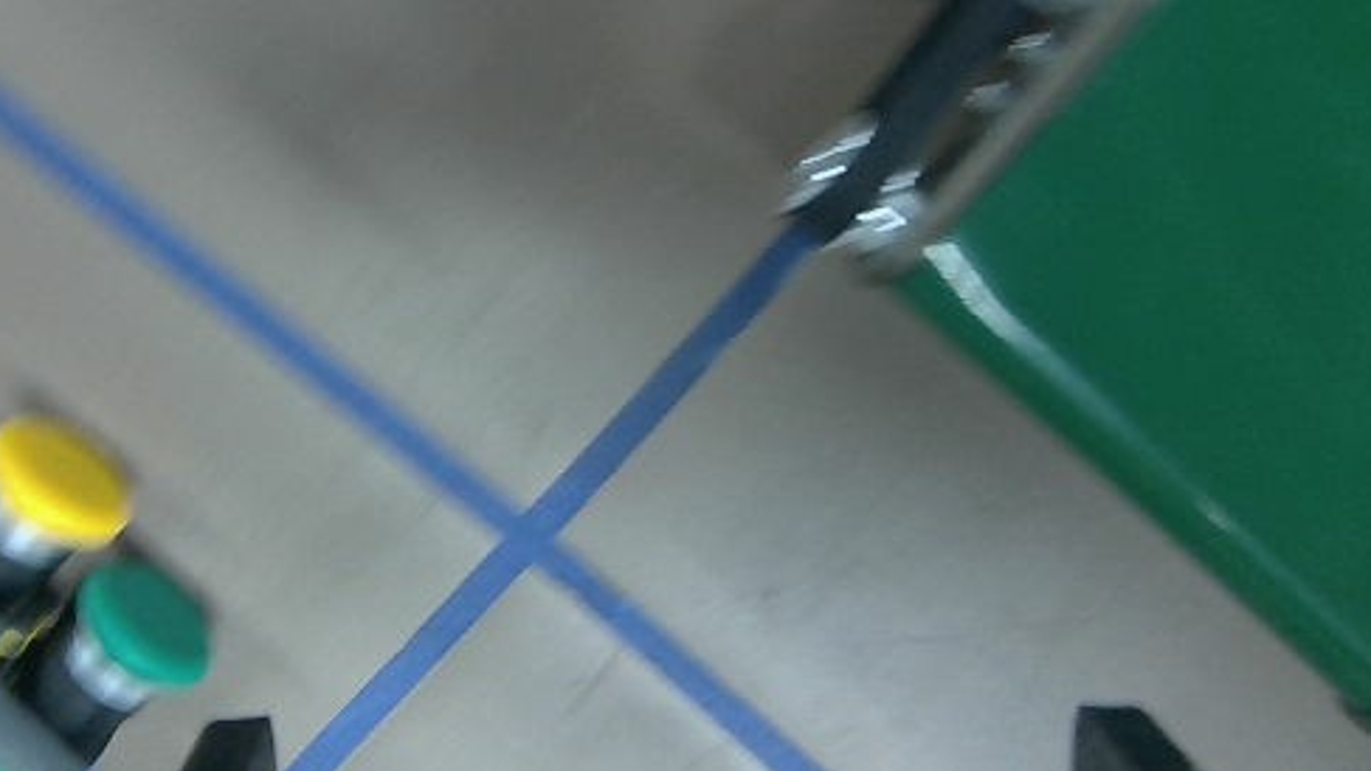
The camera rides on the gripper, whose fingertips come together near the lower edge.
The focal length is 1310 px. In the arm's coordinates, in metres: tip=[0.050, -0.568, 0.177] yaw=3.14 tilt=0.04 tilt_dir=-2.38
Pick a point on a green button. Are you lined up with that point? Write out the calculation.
Green button: at (139, 614)
Spot straight below the gripper: (593, 435)
Error right in the picture ≈ -0.115 m
Error up in the picture ≈ -0.038 m
Picture right, in the arm's axes = (cos(yaw), sin(yaw)) = (cos(3.14), sin(3.14)) = (-1.000, 0.002)
Picture up, in the arm's axes = (-sin(yaw), cos(yaw)) = (-0.002, -1.000)
Move = error right × picture right + error up × picture up = -0.115 × (-1.000, 0.002) + (-0.038) × (-0.002, -1.000) = (0.115, 0.038) m
Goal = tip + move = (0.050, -0.568) + (0.115, 0.038) = (0.165, -0.530) m
Distance to move = √(0.115² + 0.038²) = 0.121 m
Lined up (within 0.02 m)? 0.121 ≥ 0.02, so no
